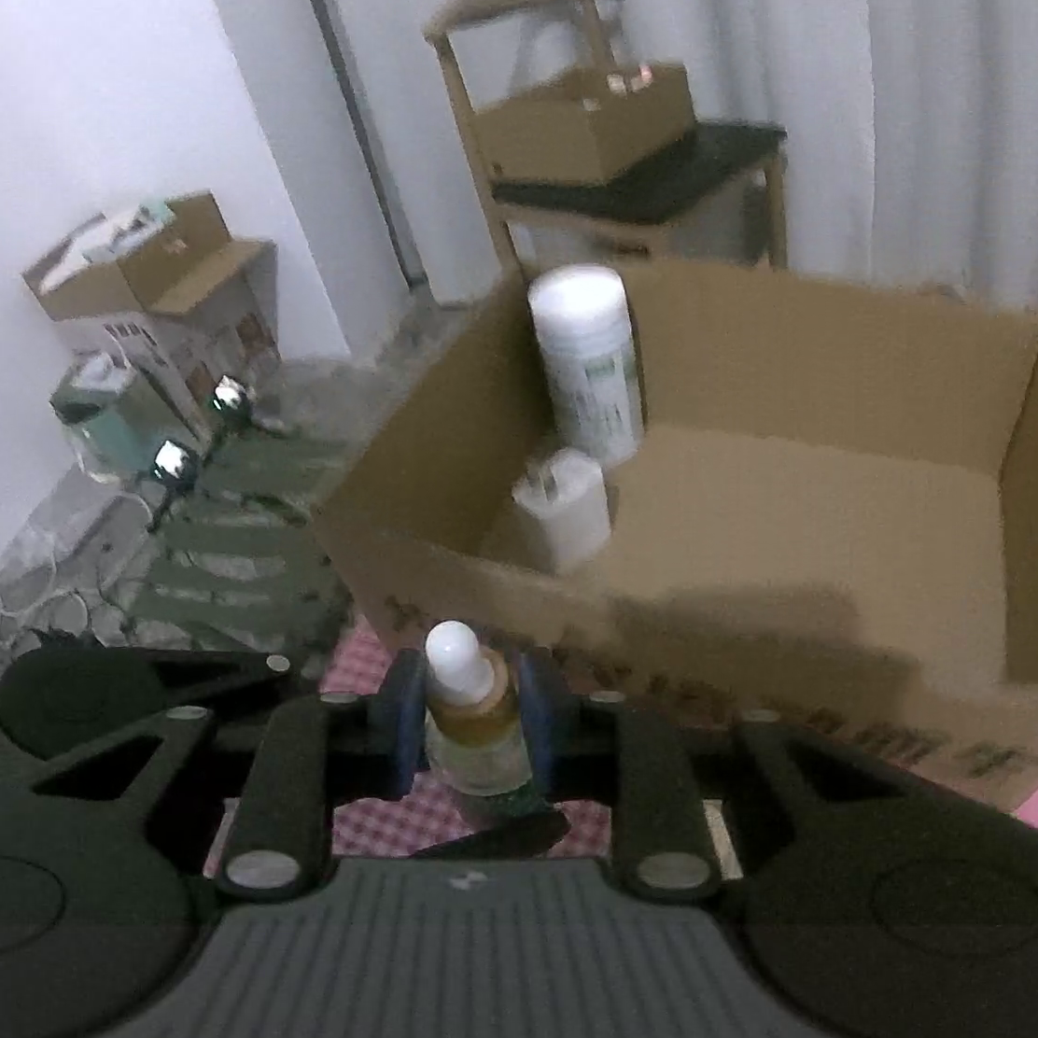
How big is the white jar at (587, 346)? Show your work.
True size ≈ 11.9 cm
Edge pixels: (571, 266), (611, 466)
Apparent size = sqrt((611 - 571)^2 + (466 - 266)^2) = 204 px
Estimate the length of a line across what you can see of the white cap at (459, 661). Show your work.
True size ≈ 1.7 cm
Edge pixels: (453, 621), (466, 705)
Apparent size = sqrt((466 - 453)^2 + (705 - 621)^2) = 85 px
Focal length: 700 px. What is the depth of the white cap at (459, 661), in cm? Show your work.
Distance = focal length * true size / apparent size = 700 * 1.7 / 85 = 14.0 cm
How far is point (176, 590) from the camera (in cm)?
71.9
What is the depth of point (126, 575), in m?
1.202
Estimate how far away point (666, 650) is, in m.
0.224
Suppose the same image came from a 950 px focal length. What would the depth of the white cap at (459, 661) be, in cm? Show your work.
Distance = focal length * true size / apparent size = 950 * 1.7 / 85 = 19.0 cm
